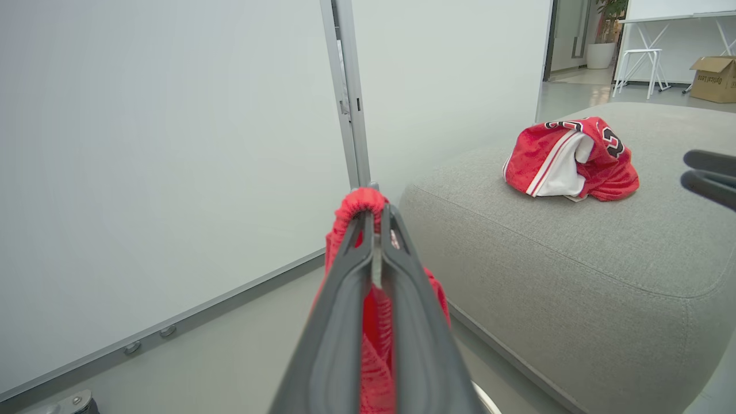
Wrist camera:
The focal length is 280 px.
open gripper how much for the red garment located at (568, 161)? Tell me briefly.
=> The red garment located at (568, 161) measures 11.5 centimeters across.
